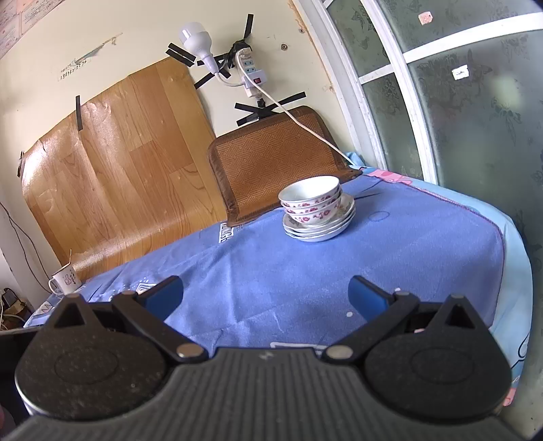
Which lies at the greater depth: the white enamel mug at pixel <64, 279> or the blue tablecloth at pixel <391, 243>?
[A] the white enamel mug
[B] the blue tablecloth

A

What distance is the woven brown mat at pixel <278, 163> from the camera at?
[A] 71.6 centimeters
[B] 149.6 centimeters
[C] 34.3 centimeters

A

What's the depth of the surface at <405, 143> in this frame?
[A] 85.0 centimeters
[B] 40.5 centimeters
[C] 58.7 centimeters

C

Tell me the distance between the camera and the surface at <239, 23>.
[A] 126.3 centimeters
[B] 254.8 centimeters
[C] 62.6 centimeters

C

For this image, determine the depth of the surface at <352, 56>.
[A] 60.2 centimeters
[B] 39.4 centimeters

A

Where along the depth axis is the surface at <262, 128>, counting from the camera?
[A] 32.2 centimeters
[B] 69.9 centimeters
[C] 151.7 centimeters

B

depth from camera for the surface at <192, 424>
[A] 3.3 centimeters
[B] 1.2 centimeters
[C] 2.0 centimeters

A

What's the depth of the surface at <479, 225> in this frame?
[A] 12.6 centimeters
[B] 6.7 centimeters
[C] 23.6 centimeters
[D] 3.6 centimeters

C

